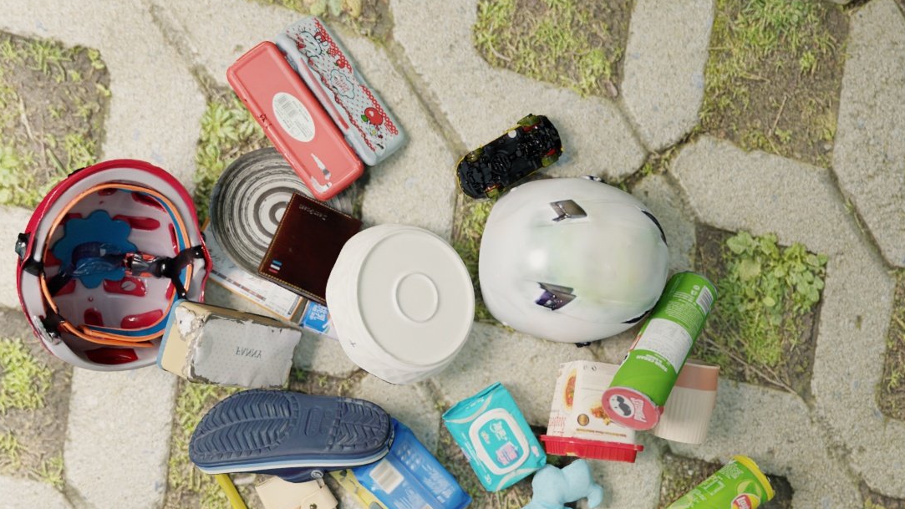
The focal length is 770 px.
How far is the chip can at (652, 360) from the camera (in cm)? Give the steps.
Opposite edges: (697, 273), (622, 425)
Actual size across the line of sight ≈ 21.6 cm
Size in the image = √((697 − 622)² + (425 − 273)²) = 169 px
Distance = focal length × actual size ÷ size in the image = 770 × 21.6 ÷ 169 = 98.4 cm
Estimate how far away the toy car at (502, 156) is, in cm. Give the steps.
Opposite edges: (460, 188), (556, 129)
Actual size across the line of sight ≈ 14.9 cm
Size in the image = √((556 − 460)² + (188 − 129)²) = 113 px
Distance = focal length × actual size ÷ size in the image = 770 × 14.9 ÷ 113 = 101.5 cm
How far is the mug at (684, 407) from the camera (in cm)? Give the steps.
Opposite edges: (699, 361), (676, 442)
Actual size across the line of sight ≈ 11.5 cm
Size in the image = √((699 − 676)² + (442 − 361)²) = 84 px
Distance = focal length × actual size ÷ size in the image = 770 × 11.5 ÷ 84 = 105.4 cm
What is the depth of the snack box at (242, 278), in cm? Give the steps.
Opposite edges: (202, 232), (302, 313)
Actual size across the line of sight ≈ 16.2 cm
Size in the image = √((302 − 202)² + (313 − 232)²) = 129 px
Distance = focal length × actual size ÷ size in the image = 770 × 16.2 ÷ 129 = 96.7 cm
